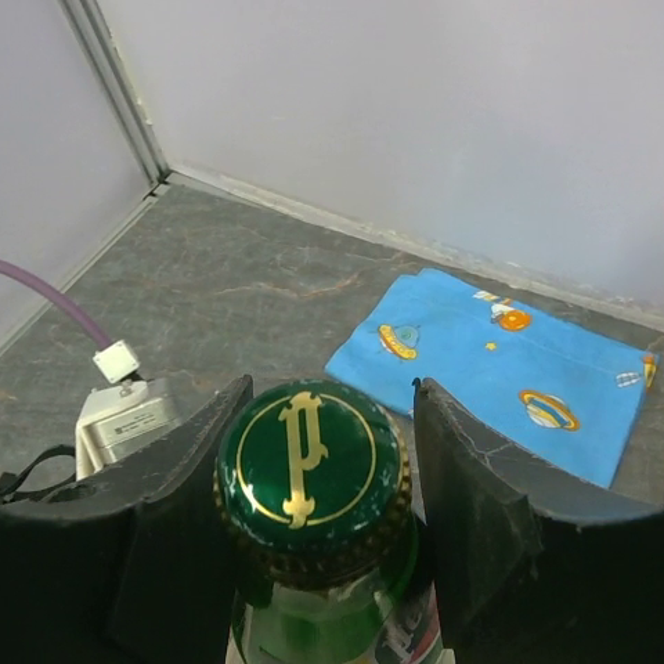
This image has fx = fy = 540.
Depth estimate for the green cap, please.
9.3 centimeters.
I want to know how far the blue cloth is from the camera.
52.5 centimeters.
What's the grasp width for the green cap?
3.5 centimeters.
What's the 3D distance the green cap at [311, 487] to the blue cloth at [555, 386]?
48.2 centimeters.
